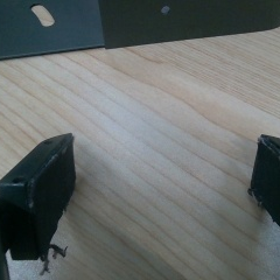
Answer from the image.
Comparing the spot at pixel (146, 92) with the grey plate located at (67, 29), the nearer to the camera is the spot at pixel (146, 92).
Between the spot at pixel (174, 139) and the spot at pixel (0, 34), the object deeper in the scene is the spot at pixel (0, 34).
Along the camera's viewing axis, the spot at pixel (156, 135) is 11.5 cm out.
